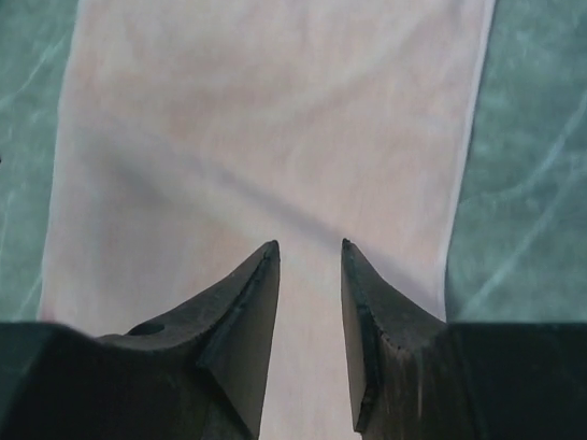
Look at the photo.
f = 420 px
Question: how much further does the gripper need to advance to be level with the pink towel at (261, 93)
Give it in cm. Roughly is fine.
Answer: Roughly 20 centimeters

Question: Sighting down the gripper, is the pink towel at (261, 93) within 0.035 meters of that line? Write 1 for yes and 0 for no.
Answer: 0

